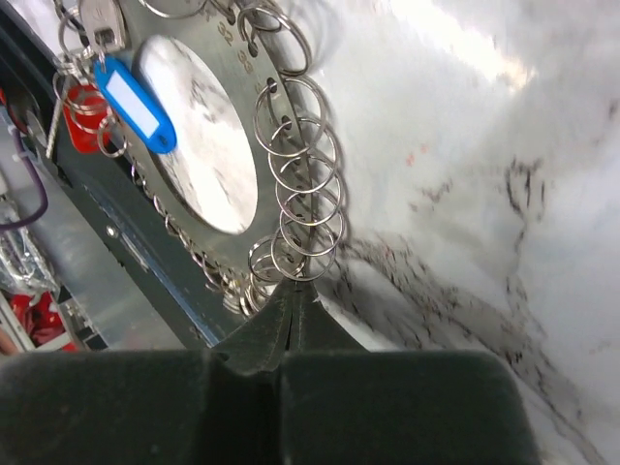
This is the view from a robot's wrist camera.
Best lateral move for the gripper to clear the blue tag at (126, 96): right.
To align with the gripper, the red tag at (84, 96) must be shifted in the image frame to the right.
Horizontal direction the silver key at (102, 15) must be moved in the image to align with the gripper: right.
